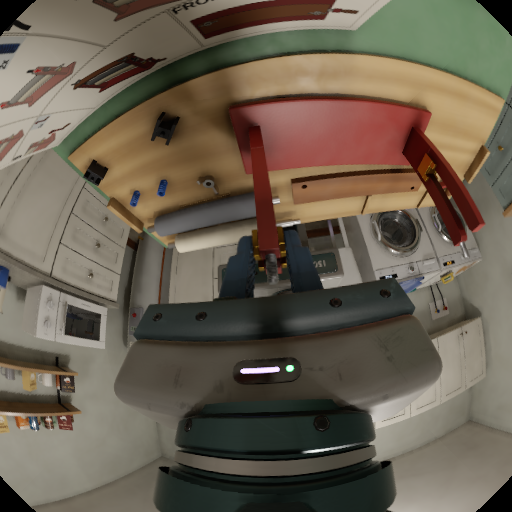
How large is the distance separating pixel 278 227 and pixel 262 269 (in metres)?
0.040

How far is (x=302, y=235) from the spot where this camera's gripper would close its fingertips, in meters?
0.725

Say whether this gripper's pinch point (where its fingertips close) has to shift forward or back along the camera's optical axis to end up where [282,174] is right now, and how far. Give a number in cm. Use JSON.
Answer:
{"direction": "forward", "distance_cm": 13.8}

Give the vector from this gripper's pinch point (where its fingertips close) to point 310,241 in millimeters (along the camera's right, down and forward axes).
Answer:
(562, -143, 1920)

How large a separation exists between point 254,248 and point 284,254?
0.023 meters

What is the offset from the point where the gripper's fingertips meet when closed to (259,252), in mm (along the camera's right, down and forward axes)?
(-8, 7, -12)

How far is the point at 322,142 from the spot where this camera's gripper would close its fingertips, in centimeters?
17.3

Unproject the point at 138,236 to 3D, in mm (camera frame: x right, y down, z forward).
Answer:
(-1174, -195, 1795)

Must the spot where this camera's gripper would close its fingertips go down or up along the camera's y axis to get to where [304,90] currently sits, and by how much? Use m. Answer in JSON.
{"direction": "up", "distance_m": 0.179}

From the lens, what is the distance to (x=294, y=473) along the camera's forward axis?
2.2cm

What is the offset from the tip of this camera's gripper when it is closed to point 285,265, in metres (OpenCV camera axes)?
(0.014, 0.018, 0.007)

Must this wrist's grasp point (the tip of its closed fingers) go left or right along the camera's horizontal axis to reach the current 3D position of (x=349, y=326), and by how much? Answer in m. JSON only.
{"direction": "right", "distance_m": 0.020}

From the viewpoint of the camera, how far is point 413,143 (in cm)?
19.4

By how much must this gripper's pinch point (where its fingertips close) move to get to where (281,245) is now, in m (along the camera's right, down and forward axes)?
(0.008, 0.002, -0.015)

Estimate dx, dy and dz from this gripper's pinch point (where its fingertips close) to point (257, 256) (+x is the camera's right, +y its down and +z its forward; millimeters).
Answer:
(-10, 10, -14)

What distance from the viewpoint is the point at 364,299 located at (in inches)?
2.60

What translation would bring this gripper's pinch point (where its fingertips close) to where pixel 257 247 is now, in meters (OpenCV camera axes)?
(-0.010, 0.004, -0.012)

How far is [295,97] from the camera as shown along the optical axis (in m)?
0.178

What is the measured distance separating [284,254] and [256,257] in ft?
0.069

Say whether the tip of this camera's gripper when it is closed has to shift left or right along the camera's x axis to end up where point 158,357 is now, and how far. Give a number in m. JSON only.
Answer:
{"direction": "left", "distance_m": 0.044}
